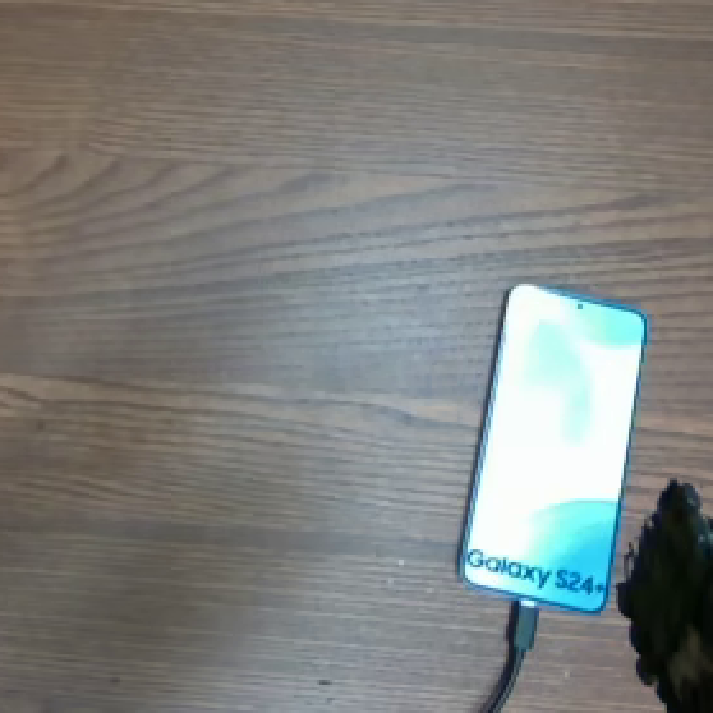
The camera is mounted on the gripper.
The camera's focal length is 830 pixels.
Q1. Please estimate the real-world length of the phone at pixel x=550, y=468, taking its longest visible dimension. In metres, please. Round it. Return JSON.
A1. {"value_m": 0.16}

Q2. Give me the width of the phone at pixel x=550, y=468, please. In metres, please. Round it. Return JSON.
A2. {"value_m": 0.08}

